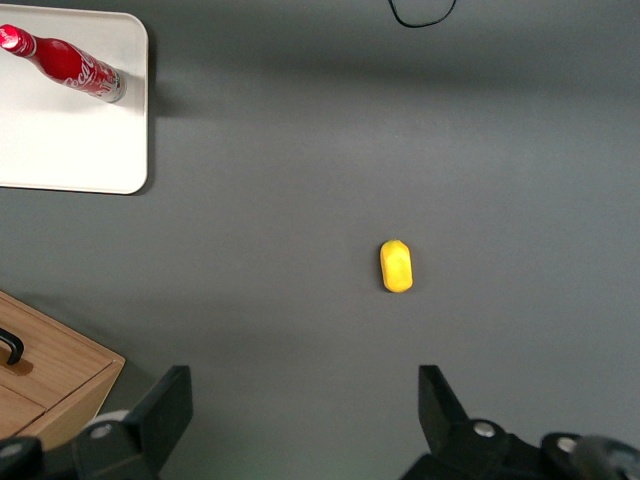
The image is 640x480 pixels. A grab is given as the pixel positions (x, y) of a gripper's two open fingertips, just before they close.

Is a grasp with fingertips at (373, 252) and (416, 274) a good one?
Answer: Yes

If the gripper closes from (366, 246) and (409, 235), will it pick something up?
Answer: No

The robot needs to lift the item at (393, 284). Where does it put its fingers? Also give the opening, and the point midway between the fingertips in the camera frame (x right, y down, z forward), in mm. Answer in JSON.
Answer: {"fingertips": [[374, 267], [413, 261]], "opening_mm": 63, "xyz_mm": [110, 38, 609]}

